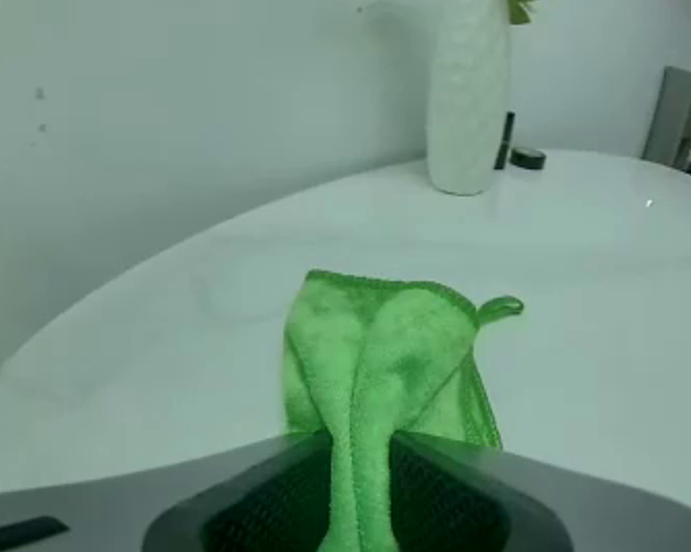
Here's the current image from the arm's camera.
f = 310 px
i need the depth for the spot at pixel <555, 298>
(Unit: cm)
around 17.5 centimetres
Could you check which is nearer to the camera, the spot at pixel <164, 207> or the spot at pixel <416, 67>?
the spot at pixel <164, 207>
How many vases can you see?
Just one.
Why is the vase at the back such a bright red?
It isn't red; the vase is white.
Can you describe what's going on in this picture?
A gripper with dark, textured pads is pinching a green cloth over a white tabletop with a curved edge. Behind it, a pale textured vase stands near a light-coloured wall, with a couple of small dark objects beside it.
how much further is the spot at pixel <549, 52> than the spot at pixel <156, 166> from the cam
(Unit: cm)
around 16.5 centimetres
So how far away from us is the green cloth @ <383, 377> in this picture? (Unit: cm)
around 10.8 centimetres
